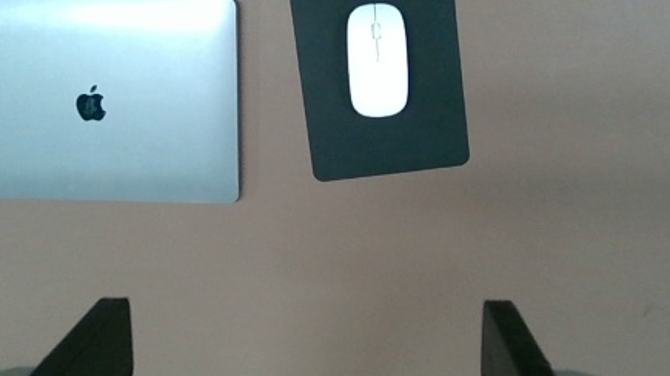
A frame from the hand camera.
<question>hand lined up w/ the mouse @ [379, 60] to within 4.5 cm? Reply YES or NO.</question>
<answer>NO</answer>
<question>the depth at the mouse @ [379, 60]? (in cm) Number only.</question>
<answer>58.8</answer>
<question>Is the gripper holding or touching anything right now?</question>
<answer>No, the gripper is open and nothing is between its fingers.</answer>
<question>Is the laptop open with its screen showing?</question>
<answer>No, its lid is closed</answer>
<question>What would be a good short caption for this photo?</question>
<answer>Tabletop seen from above a gripper</answer>
